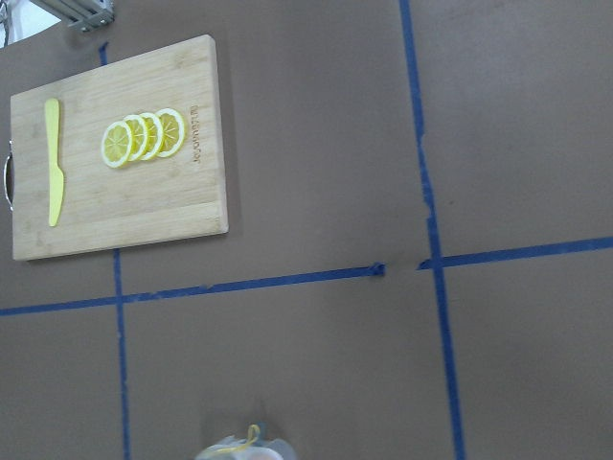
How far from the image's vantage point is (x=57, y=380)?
23.13 inches

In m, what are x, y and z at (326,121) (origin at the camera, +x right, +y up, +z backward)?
(0.020, 0.119, -0.491)

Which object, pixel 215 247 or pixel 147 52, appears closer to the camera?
pixel 215 247

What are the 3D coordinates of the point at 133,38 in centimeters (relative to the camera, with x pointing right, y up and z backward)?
(-23.0, 25.1, -58.4)

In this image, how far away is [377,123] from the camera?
472mm

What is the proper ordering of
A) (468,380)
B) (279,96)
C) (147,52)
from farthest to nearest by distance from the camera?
(147,52) > (279,96) > (468,380)

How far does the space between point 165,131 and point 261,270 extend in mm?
207

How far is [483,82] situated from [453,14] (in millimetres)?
80

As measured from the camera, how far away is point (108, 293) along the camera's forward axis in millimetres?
570

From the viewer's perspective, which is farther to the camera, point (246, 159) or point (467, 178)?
point (246, 159)

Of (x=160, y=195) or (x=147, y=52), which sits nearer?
(x=160, y=195)

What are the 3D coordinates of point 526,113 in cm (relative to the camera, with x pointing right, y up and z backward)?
(21.0, 11.1, -42.6)

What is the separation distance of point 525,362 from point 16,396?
2.114 feet

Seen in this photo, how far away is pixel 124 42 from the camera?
0.589 metres

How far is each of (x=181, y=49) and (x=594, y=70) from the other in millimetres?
445

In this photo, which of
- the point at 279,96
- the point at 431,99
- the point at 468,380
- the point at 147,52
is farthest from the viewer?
the point at 147,52

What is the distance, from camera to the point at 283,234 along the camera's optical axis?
49.9 cm

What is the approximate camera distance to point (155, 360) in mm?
542

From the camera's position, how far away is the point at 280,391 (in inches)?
19.21

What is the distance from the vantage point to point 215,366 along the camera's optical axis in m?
0.515

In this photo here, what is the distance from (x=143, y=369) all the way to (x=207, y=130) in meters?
0.302

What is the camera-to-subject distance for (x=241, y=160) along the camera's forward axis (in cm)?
52.1

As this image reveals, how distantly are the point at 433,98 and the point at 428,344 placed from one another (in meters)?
0.250
